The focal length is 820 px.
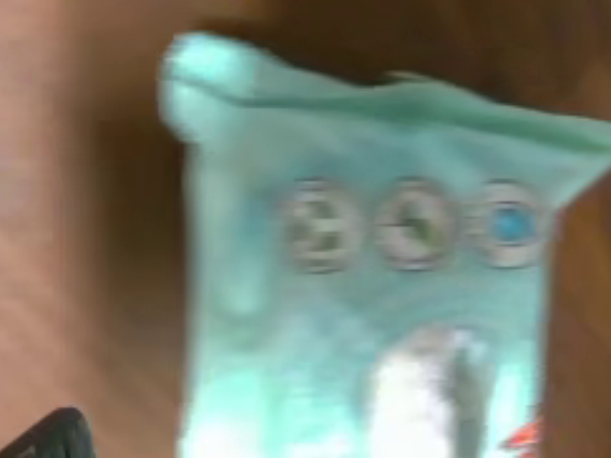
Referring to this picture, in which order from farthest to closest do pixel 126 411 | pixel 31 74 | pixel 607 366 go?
pixel 607 366
pixel 126 411
pixel 31 74

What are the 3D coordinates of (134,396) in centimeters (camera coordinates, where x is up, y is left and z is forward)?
(-3.0, 3.0, 15.2)

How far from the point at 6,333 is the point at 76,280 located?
14 millimetres

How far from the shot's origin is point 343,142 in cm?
12.8

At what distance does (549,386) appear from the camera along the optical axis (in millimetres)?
192

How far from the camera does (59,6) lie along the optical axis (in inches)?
5.00

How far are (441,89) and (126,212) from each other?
5.7 centimetres

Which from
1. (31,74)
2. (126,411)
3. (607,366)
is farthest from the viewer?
(607,366)

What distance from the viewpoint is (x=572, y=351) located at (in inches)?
7.56

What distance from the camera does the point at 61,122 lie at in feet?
0.435

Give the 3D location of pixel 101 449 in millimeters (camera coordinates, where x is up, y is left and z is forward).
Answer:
(-39, 36, 153)

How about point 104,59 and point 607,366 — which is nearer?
point 104,59

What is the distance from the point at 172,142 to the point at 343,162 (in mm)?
32

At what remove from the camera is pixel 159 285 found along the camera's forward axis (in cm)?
14.7

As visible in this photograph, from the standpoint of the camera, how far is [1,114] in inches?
5.07

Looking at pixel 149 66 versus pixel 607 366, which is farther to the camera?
pixel 607 366

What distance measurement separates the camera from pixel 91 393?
14.9 centimetres

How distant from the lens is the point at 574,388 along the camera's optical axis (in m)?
0.196

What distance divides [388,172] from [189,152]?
0.036 metres

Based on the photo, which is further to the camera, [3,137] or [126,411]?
[126,411]

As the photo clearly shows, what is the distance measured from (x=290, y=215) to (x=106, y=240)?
0.035 m

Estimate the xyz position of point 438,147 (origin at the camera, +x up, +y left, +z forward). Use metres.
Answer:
(0.014, -0.022, 0.133)
